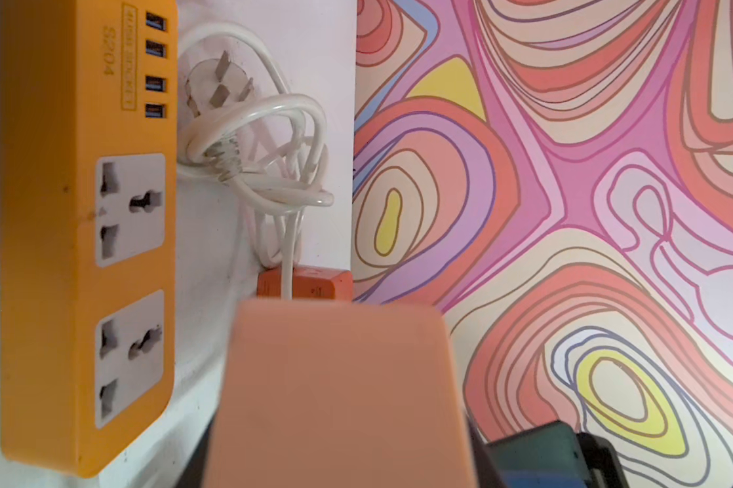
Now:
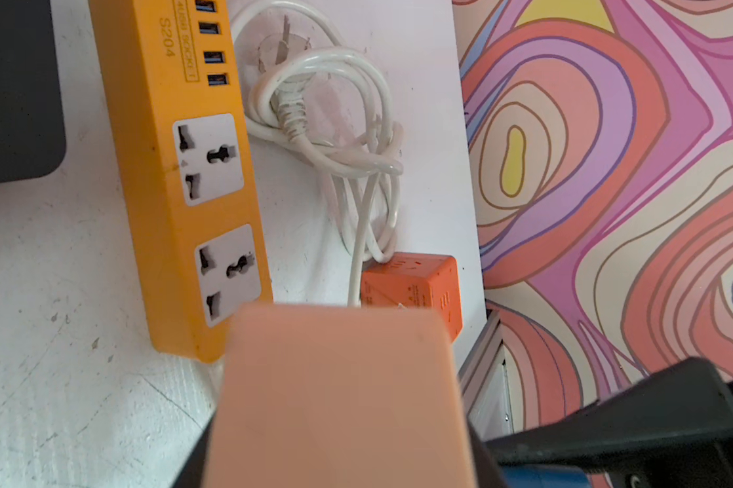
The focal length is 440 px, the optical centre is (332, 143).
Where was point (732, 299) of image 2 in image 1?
[550, 365]
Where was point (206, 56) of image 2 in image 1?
[148, 80]
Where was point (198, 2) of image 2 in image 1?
[149, 16]
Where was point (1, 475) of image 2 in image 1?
out of view
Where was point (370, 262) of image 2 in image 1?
hidden
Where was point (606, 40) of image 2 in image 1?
[478, 127]
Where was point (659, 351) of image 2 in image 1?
[491, 410]
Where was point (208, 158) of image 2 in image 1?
[130, 205]
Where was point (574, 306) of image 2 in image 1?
hidden
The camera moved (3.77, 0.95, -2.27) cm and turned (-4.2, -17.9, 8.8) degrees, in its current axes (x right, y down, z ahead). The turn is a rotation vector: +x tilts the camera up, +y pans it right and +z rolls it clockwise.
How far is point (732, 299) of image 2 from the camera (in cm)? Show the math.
Match in image 1: (550, 365)
Lens distortion: small, but non-square pixels can throw off triangulation
Depth by eye ≈ 50.5 cm
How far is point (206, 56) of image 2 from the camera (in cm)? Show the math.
Match in image 1: (148, 80)
Lens distortion: small
With the camera's turn undone = (148, 80) rotated by (4.2, 17.9, -8.8) degrees = (284, 70)
Shift in x = 284 - 206 = 78 px
Pixels from centre = 284 - 332 = -48 px
Depth = (focal length · move right - pixels from centre · move ahead) / shift = (440 · 3.77 - (-48) · (-2.27)) / 78 = (1658.8 - 108.96) / 78 = 1549.84 / 78 = 19.9 cm
